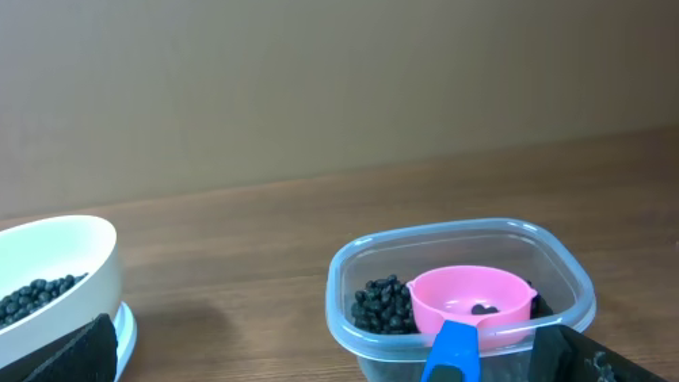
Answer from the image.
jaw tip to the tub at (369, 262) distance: 0.24 metres
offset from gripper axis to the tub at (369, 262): right by 0.03 metres; down by 0.12 metres
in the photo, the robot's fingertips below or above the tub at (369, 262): below
